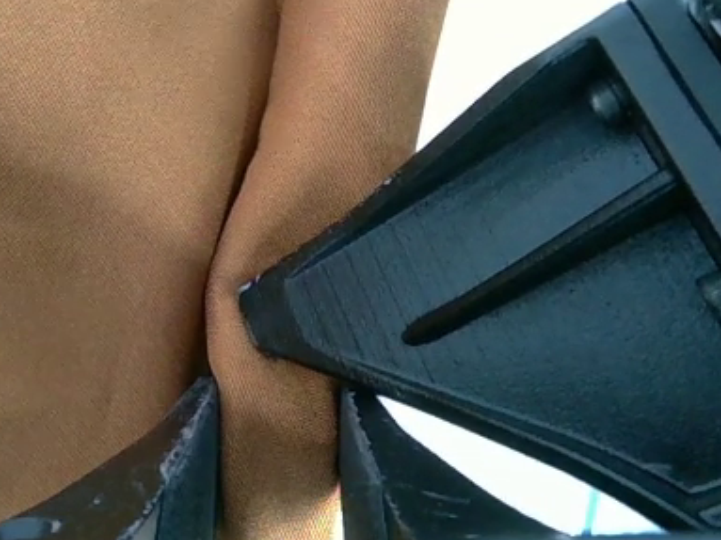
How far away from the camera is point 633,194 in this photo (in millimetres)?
105

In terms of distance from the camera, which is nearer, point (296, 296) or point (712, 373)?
point (712, 373)

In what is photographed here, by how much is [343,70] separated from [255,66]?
0.060ft

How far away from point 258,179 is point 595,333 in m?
0.065

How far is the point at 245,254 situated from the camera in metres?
0.136

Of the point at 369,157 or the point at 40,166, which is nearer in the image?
the point at 40,166

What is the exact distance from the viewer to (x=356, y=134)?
138 mm

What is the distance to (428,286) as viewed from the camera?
0.120 meters

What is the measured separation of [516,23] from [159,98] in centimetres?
12.7

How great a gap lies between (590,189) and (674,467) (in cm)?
4.0

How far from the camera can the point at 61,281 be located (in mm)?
117

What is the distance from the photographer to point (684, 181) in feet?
0.328

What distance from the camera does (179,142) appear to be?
13.1 cm

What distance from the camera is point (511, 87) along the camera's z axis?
110 mm

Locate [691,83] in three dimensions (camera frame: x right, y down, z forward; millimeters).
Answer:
(42, -24, 100)

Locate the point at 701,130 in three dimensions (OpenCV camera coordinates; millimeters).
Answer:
(43, -18, 100)

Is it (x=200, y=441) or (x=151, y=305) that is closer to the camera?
(x=200, y=441)

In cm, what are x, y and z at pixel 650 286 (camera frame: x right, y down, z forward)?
(4.0, 0.2, 10.7)

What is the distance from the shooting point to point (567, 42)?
0.348 feet

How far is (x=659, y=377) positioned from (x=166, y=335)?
8.3 cm

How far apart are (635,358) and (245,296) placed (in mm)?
65
